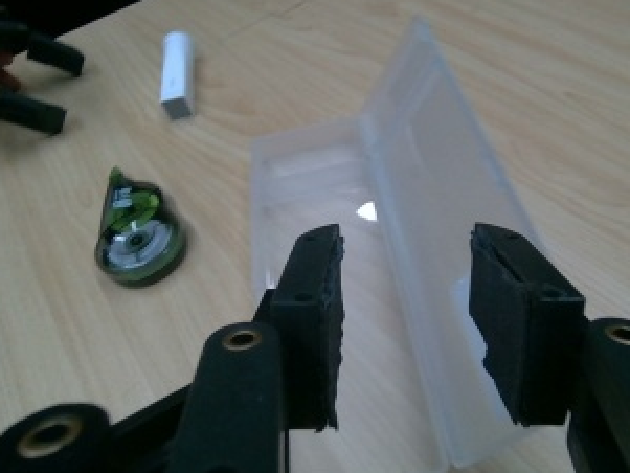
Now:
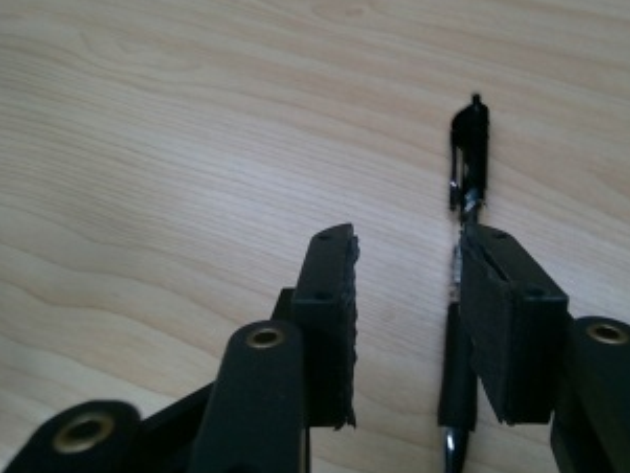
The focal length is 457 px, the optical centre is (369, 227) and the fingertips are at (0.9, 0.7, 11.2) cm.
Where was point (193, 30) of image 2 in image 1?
[615, 167]
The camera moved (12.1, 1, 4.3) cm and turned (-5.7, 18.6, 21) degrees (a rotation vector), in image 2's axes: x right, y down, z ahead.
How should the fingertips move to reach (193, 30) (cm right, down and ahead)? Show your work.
In image 1: (615, 167)
Lens distortion: small
Without the rotation = (615, 167) rotated by (5.7, -18.6, -21) degrees = (412, 76)
Parallax in x = 412 - 193 = 219 px
Pixels from centre = 412 - 369 = 43 px
Depth = (focal length * move right - pixels from centre * move ahead) / parallax = (457 * 12.1 - 43 * 4.3) / 219 = (5529.7 - 184.9) / 219 = 5344.8 / 219 = 24.4 cm
Right of the camera ≈ -9.5 cm
Down from the camera ≈ -10.7 cm
Offset = (right, down, depth) - fingertips = (-9.5, -10.7, 24.4) - (0.9, 0.7, 11.2) = (-10.4, -11.4, 13.2) cm
Between the fingers? no
